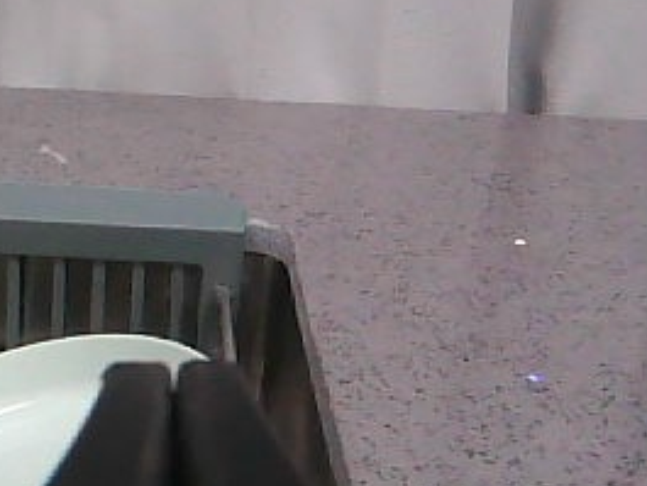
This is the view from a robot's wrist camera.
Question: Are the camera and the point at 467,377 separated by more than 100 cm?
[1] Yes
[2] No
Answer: 2

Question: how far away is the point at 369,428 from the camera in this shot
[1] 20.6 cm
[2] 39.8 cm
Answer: 2

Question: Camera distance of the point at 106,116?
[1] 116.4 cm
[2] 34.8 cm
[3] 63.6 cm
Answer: 3

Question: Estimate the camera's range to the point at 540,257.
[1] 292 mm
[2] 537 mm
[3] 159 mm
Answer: 2

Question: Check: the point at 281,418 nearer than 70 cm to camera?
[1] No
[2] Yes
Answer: 2

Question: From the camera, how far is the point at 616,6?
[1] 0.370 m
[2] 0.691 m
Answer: 2

